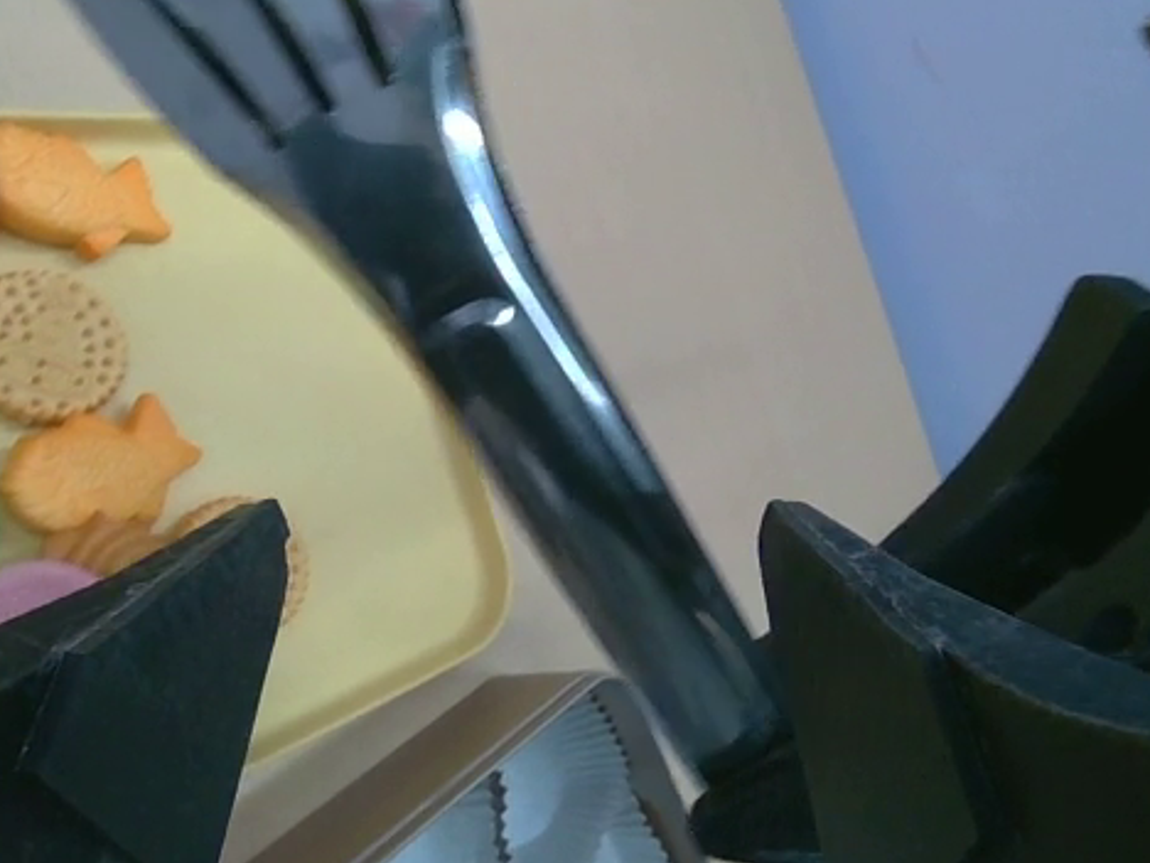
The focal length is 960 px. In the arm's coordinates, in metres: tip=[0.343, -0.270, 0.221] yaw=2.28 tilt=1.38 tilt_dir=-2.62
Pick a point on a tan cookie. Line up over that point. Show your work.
Tan cookie: at (38, 340)
Spot straight below the gripper: (522, 519)
Offset right in the image: about -0.033 m
Offset up in the image: about 0.093 m
Image right, in the arm's axes = (cos(yaw), sin(yaw)) = (cos(2.28), sin(2.28)) = (-0.651, 0.759)
Image up, in the arm's axes = (-sin(yaw), cos(yaw)) = (-0.759, -0.651)
Move = offset right * image right + offset up * image up = -0.033 * (-0.651, 0.759) + 0.093 * (-0.759, -0.651) = (-0.049, -0.086) m
Goal = tip + move = (0.343, -0.270) + (-0.049, -0.086) = (0.294, -0.356) m
Length of the move = sqrt((-0.049)^2 + (-0.086)^2) = 0.099 m
Lined up to begin with (within 0.02 m)? 0.099 >= 0.02, so no
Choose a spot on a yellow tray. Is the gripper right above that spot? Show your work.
Yellow tray: at (271, 365)
Spot straight below the gripper: (522, 519)
Offset right in the image: about 0.047 m (measured parallel to the ground, though from here the point appears left of the landing spot)
Offset up in the image: about 0.115 m
Image right, in the arm's axes = (cos(yaw), sin(yaw)) = (cos(2.28), sin(2.28)) = (-0.651, 0.759)
Image up, in the arm's axes = (-sin(yaw), cos(yaw)) = (-0.759, -0.651)
Move = offset right * image right + offset up * image up = 0.047 * (-0.651, 0.759) + 0.115 * (-0.759, -0.651) = (-0.118, -0.039) m
Goal = tip + move = (0.343, -0.270) + (-0.118, -0.039) = (0.225, -0.309) m
Length of the move = sqrt((-0.118)^2 + (-0.039)^2) = 0.124 m
Lined up (within 0.02 m)? 0.124 >= 0.02, so no
